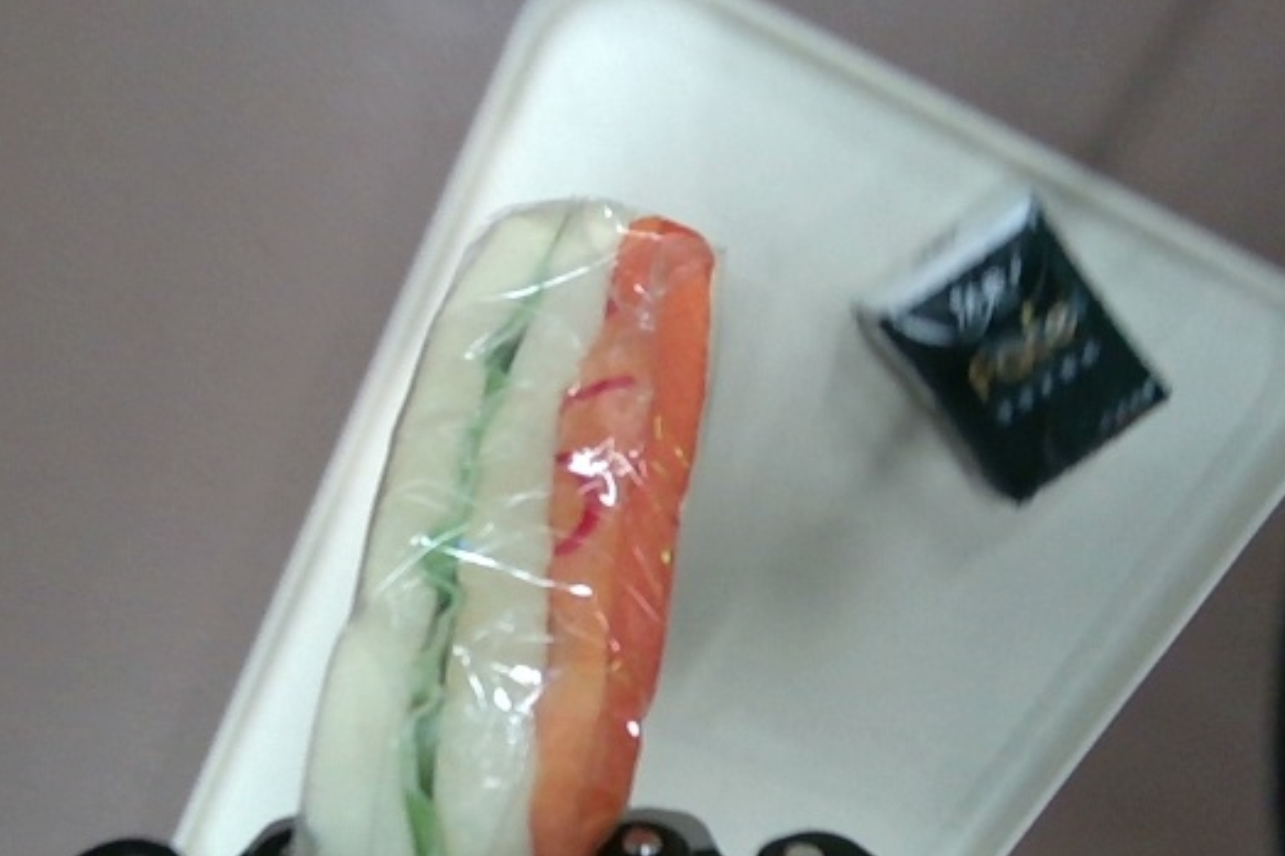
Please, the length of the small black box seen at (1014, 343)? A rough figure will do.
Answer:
7 cm
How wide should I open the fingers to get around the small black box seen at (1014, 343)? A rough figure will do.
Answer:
5 cm
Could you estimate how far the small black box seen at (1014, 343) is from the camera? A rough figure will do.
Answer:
26 cm
